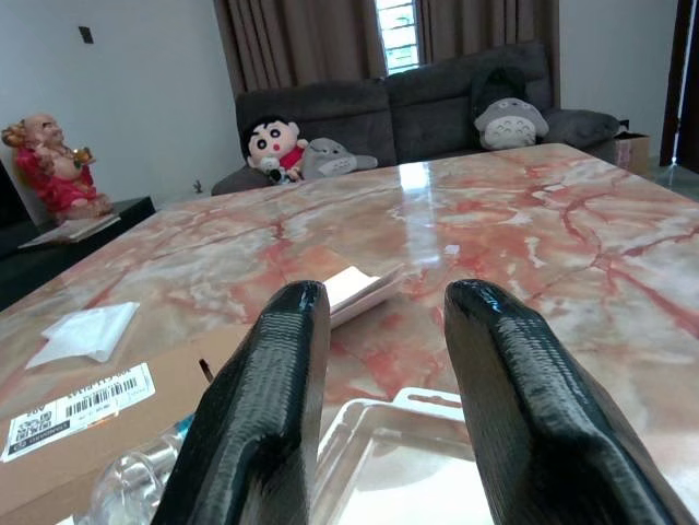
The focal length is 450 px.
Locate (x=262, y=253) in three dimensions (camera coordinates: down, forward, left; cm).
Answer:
(-1.1, 60.6, 12.2)

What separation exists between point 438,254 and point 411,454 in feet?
0.901

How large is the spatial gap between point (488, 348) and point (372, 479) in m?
0.205

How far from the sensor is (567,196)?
0.596 meters

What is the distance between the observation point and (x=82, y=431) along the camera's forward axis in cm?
31.2

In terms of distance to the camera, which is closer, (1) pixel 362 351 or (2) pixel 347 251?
(1) pixel 362 351

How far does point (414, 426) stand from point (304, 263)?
0.996 ft

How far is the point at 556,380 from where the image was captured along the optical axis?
61 millimetres

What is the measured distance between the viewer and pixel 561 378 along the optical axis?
2.39 inches

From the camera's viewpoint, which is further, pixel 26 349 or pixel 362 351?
pixel 26 349

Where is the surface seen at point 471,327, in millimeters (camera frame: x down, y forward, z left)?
(13, 84, -23)

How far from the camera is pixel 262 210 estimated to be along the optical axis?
814 mm

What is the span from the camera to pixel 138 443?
0.291 metres

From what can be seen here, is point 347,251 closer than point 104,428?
No

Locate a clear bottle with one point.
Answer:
(130, 488)

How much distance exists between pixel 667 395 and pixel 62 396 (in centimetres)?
44.5

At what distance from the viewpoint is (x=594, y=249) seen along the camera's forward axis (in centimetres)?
44.4

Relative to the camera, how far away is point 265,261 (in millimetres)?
574
